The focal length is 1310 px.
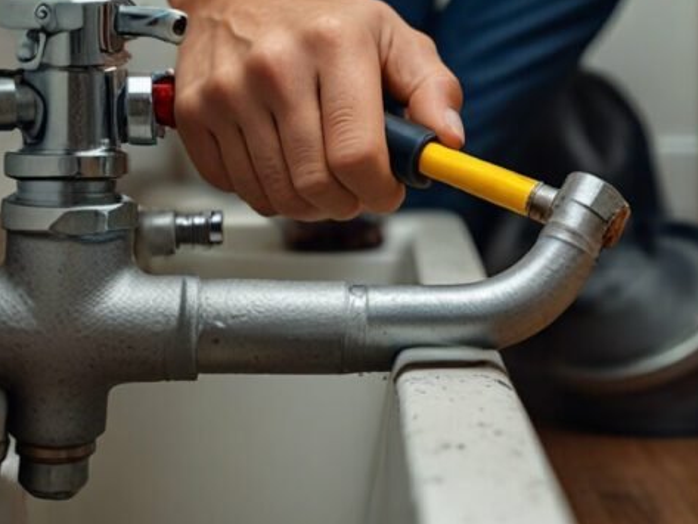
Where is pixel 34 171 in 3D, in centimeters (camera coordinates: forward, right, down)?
(54, -13, -4)

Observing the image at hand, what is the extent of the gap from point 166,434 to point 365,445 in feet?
0.41

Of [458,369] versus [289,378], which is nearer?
[458,369]

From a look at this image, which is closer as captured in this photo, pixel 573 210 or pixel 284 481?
pixel 573 210

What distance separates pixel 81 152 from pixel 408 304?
0.50 ft

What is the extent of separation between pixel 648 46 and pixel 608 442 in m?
0.68

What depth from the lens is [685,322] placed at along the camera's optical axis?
1.14m

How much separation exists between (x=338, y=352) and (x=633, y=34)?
1177 mm

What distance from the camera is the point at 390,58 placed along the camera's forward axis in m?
0.59

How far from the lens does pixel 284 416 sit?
77 centimetres

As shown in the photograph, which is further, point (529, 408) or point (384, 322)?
point (529, 408)

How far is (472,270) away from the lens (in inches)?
32.4

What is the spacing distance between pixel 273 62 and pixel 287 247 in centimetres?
43

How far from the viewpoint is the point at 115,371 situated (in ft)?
1.77

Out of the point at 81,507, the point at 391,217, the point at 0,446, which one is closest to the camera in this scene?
the point at 0,446

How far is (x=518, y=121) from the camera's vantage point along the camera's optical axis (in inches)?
46.1

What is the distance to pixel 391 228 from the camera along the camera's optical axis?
1038mm

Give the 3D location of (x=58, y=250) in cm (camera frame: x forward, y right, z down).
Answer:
(53, -12, 0)

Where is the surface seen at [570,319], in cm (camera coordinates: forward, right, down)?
(116, 19, 5)

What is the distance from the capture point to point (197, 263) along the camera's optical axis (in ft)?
3.18

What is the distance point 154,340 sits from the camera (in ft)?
1.76

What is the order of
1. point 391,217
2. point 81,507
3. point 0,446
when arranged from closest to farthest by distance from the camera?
point 0,446, point 81,507, point 391,217

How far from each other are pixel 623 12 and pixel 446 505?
1.32m
